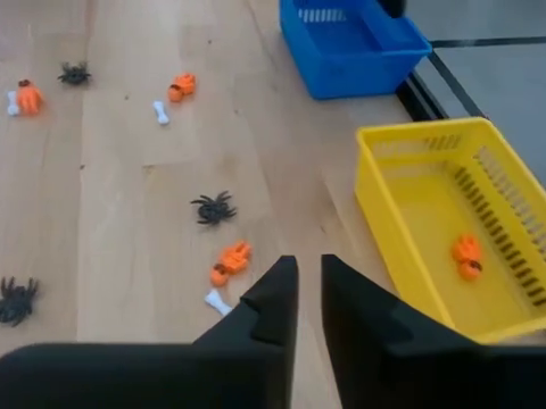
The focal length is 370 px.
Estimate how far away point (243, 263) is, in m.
0.252
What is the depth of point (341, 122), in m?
0.348
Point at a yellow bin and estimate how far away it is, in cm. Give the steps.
Pixel: (542, 298)
Endpoints: (382, 126), (540, 330)
Size in pixels = √((540 - 382)² + (330 - 126)²) = 258 px
True size ≈ 15.6 cm
Depth = focal length × true size / size in pixels = 370 × 15.6 / 258 = 22.4 cm
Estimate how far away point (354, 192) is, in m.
0.304
